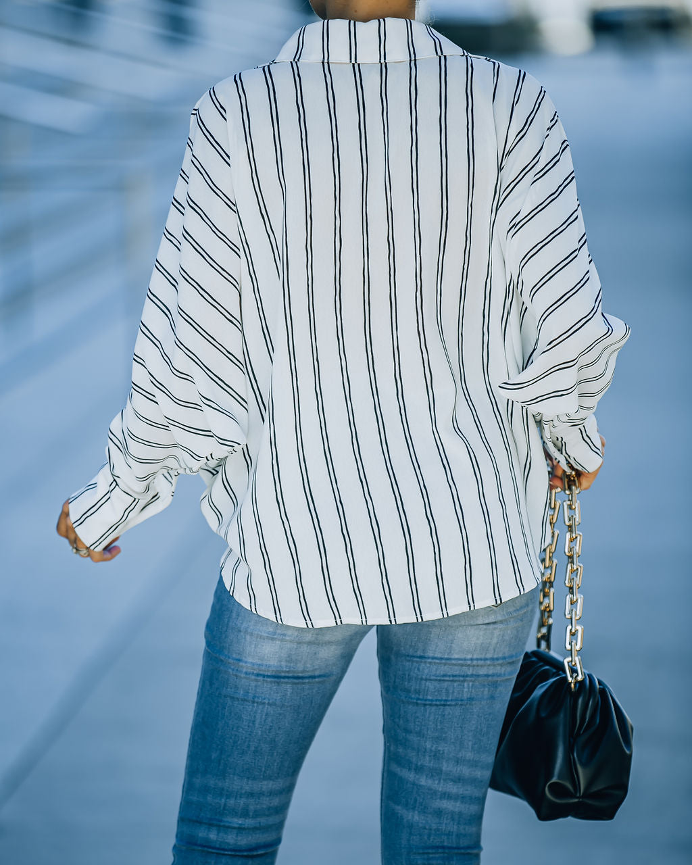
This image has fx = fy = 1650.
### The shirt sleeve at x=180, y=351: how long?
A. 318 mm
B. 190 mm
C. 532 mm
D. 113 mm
C

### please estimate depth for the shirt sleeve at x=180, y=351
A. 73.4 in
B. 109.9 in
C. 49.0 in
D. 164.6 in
A

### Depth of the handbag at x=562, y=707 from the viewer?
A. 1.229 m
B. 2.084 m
B

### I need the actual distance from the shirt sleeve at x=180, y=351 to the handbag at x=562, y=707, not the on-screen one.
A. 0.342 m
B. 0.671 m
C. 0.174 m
B

